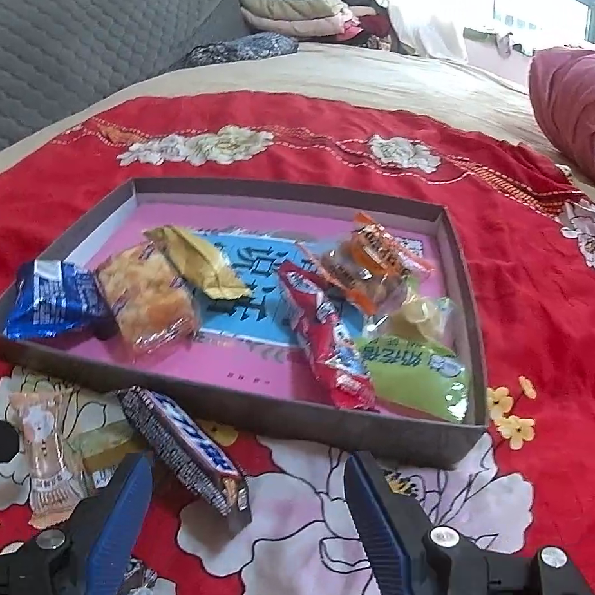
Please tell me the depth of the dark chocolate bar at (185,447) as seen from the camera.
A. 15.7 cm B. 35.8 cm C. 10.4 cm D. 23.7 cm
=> A. 15.7 cm
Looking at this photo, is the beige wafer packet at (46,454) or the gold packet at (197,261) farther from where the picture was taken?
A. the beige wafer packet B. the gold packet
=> B. the gold packet
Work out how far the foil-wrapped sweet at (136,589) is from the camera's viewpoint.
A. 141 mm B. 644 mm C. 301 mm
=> A. 141 mm
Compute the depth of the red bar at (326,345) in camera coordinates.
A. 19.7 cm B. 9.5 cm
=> A. 19.7 cm
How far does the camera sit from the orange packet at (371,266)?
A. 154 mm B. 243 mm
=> B. 243 mm
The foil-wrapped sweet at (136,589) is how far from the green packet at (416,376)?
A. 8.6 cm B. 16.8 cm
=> B. 16.8 cm
